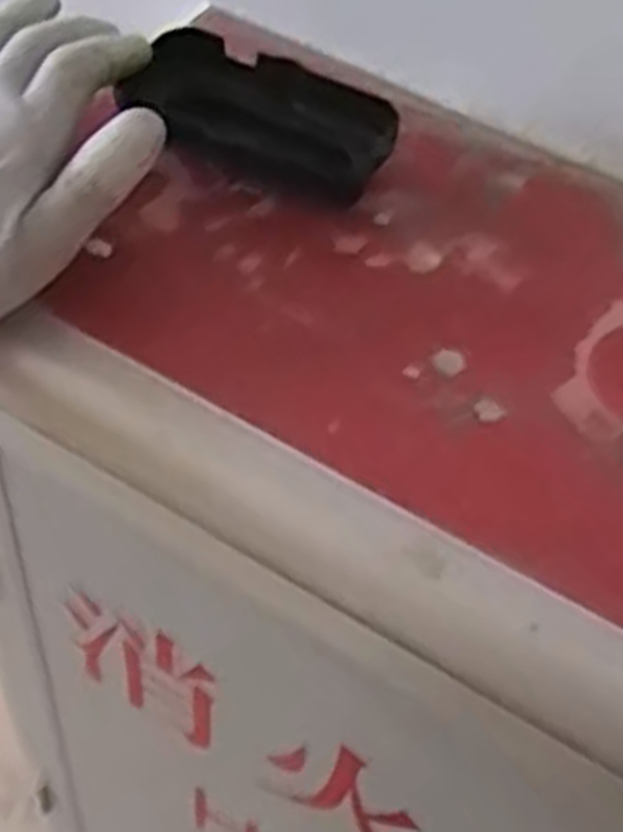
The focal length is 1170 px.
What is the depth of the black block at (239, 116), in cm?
45.1
